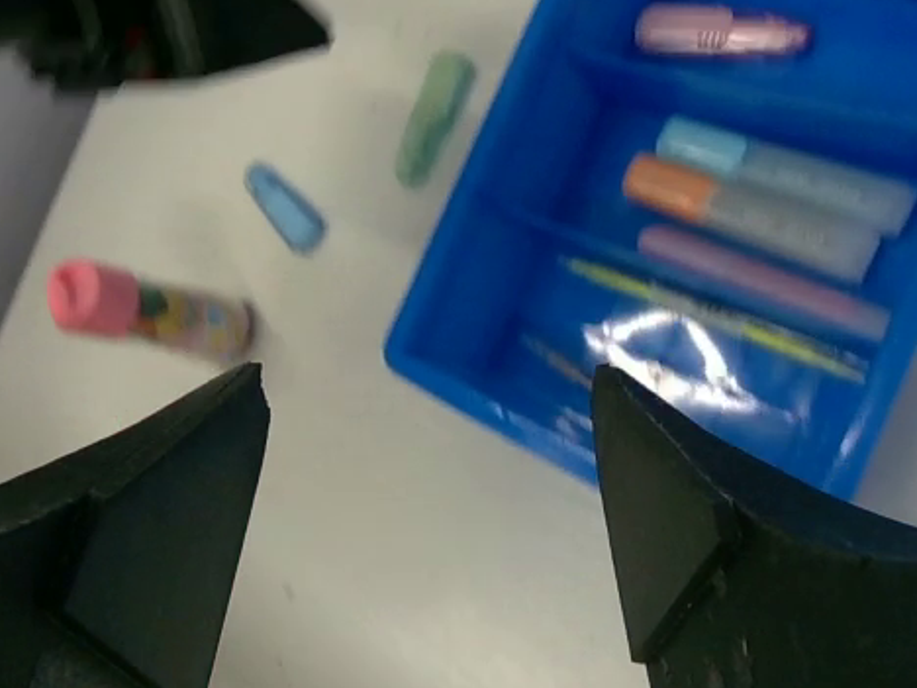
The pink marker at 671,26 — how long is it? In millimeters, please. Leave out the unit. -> 83
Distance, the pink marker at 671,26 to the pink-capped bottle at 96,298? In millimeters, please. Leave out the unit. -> 334
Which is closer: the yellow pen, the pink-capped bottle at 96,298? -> yellow pen
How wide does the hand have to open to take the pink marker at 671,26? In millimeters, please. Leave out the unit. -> 24
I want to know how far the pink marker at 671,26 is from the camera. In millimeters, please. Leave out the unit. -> 392
